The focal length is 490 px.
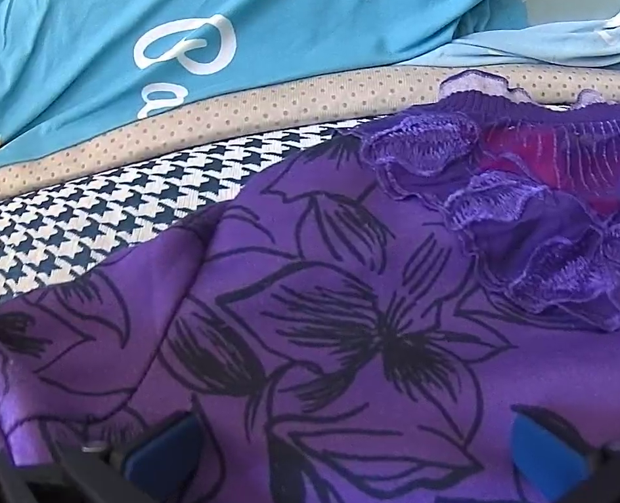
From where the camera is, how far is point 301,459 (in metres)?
0.135

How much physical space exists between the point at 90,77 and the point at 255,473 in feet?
1.050

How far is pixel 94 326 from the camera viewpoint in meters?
0.165

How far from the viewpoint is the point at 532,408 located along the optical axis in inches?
5.30

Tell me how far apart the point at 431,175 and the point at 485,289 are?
60mm

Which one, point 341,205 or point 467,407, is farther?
point 341,205

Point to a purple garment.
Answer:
(410, 322)

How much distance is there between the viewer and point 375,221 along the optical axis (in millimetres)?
195

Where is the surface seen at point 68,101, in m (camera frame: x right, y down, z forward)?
(-0.189, -0.120, 0.336)

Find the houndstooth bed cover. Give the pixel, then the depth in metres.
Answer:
(16, 245), 0.278 metres

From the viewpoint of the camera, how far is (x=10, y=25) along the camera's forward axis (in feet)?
0.997

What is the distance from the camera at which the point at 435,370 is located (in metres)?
0.155

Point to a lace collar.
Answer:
(575,231)

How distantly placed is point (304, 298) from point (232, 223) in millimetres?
45

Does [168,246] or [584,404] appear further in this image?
[168,246]

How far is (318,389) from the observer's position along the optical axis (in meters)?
0.152

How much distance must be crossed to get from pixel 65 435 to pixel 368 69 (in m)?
0.297

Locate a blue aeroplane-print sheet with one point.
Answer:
[215, 15]

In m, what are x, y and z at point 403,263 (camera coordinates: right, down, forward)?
(0.036, 0.005, 0.185)

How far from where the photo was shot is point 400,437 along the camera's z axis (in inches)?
5.43

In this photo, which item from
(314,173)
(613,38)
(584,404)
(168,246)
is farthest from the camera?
(613,38)
